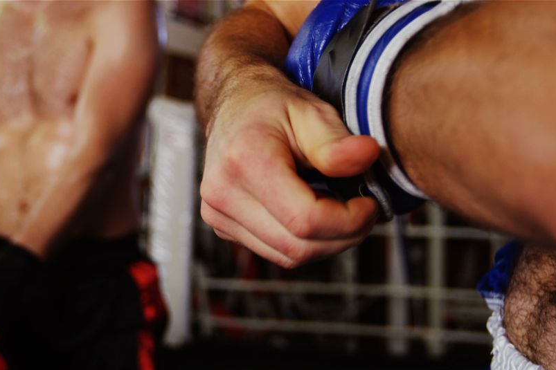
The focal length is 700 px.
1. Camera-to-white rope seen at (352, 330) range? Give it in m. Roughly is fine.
about 2.5 m
